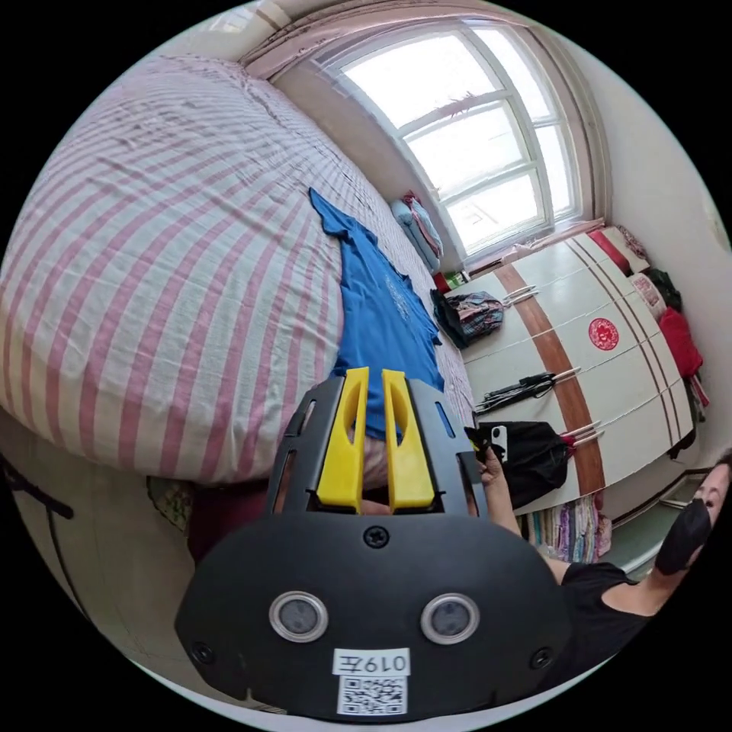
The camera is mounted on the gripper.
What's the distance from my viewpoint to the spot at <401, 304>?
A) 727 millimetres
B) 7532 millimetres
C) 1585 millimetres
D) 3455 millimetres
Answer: A) 727 millimetres
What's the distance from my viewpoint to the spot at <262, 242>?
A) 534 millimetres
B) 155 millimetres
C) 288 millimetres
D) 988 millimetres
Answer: C) 288 millimetres
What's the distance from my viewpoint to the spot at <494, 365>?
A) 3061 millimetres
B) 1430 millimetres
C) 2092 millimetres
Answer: C) 2092 millimetres
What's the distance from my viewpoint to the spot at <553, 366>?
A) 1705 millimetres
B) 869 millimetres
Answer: A) 1705 millimetres
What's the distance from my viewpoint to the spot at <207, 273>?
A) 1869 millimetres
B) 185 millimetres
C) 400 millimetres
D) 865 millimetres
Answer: B) 185 millimetres
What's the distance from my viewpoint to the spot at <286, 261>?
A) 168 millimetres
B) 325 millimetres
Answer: B) 325 millimetres
